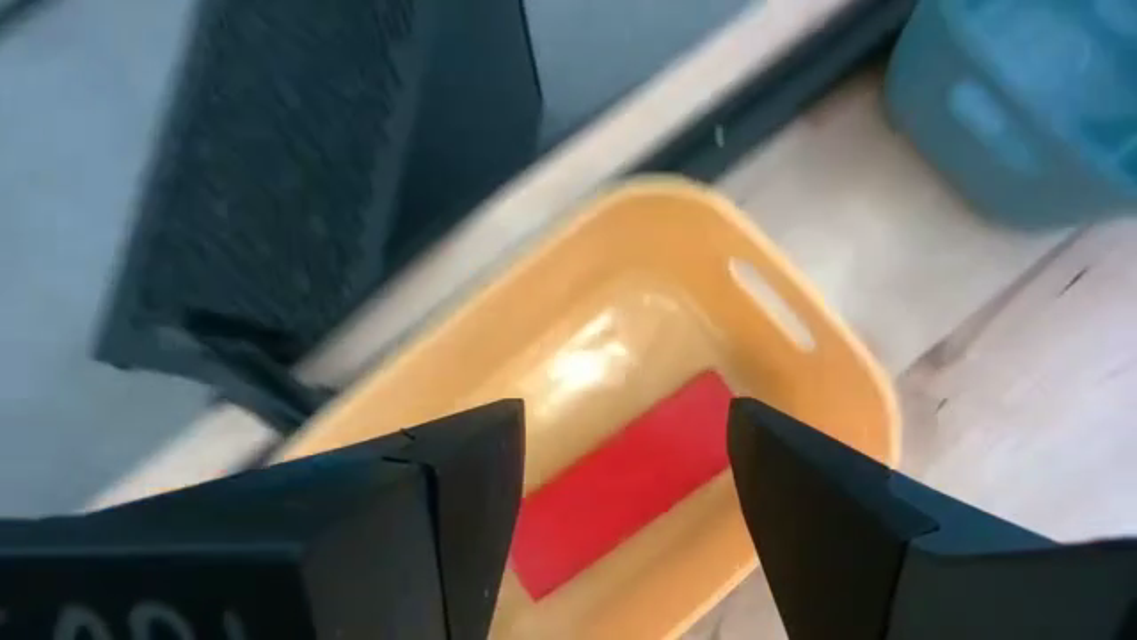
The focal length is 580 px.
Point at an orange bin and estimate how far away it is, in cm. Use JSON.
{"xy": [658, 294], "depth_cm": 20.6}
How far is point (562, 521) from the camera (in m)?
0.184
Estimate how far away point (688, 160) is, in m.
0.205
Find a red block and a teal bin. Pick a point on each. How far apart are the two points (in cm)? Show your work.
Red block: pixel (661, 459), depth ≈ 18.4 cm
Teal bin: pixel (1013, 70), depth ≈ 15.6 cm
Difference in the image plane ≈ 14.6 cm
Depth difference = 18.4 - 15.6 = 2.8 cm
Distance = √(difference in the image plane² + depth difference²) = √(14.6² + 2.8²) = 14.9 cm
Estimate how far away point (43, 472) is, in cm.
110.0
